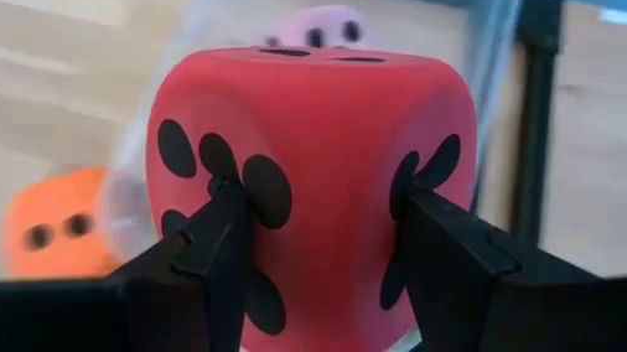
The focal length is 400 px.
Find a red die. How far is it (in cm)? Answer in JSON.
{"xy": [341, 123], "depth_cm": 8.3}
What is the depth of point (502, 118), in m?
0.382
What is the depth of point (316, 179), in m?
0.084
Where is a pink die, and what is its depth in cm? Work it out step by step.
Pixel: (327, 25)
Opposite edges: (274, 25), (365, 27)
Apparent size = √((365 - 274)² + (27 - 25)²) = 91 px
Physical size ≈ 6.7 cm
Distance from the camera = focal length · physical size / apparent size = 400 · 6.7 / 91 = 29.5 cm
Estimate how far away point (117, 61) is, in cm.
39.2
